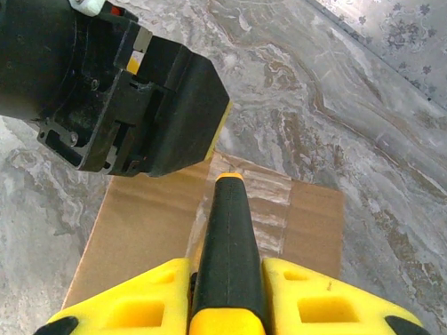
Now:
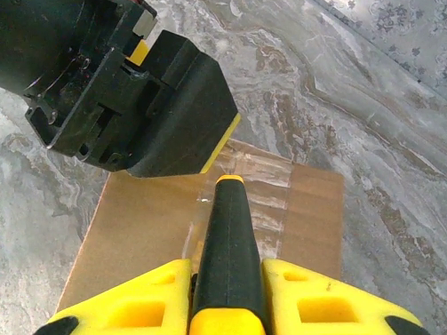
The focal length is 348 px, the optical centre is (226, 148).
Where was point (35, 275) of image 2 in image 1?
[36, 296]
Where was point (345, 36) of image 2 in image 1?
[355, 52]
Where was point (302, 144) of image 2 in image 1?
[309, 164]
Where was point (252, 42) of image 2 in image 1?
[261, 57]
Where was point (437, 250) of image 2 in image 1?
[445, 276]
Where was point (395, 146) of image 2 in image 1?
[403, 167]
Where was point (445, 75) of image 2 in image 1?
out of view
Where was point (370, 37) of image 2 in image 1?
[380, 54]
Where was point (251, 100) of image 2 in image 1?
[259, 118]
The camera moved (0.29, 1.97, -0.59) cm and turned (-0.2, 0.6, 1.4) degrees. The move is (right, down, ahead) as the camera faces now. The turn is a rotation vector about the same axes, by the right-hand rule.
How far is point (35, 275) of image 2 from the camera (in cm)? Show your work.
In image 1: (36, 296)
Lens distortion: small
Corrected for the turn = (36, 296) rotated by (0.2, -0.6, -1.4) degrees = (35, 300)
Parallax in y = 300 - 275 = 25 px
Pixels from centre = 300 - 148 = 152 px
Depth = (focal length * move down - pixels from centre * move ahead) / parallax = (348 * 1.97 - 152 * (-0.59)) / 25 = (685.56 - (-89.68)) / 25 = 775.24 / 25 = 31.0 cm
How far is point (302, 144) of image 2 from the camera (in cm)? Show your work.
In image 1: (309, 164)
Lens distortion: small
Corrected for the turn = (309, 164) rotated by (0.2, -0.6, -1.4) degrees = (305, 161)
Parallax in y = 161 - 144 = 17 px
Pixels from centre = 161 - 148 = 13 px
Depth = (focal length * move down - pixels from centre * move ahead) / parallax = (348 * 1.97 - 13 * (-0.59)) / 17 = (685.56 - (-7.67)) / 17 = 693.23 / 17 = 40.8 cm
